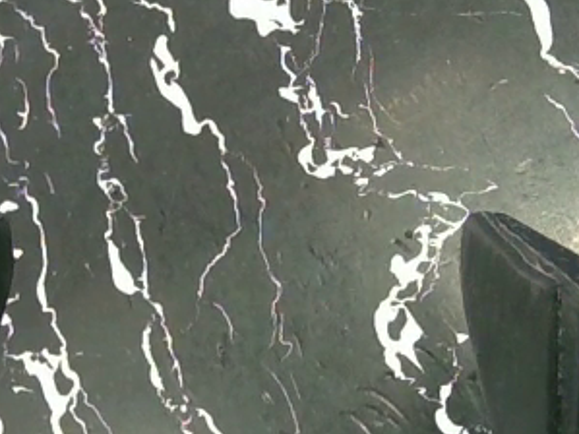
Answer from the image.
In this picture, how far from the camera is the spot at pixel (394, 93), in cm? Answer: 28.7 cm
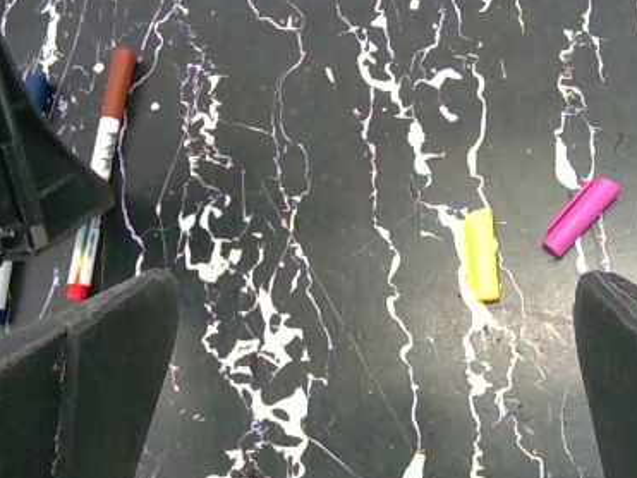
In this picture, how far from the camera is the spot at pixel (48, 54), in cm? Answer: 42.3 cm
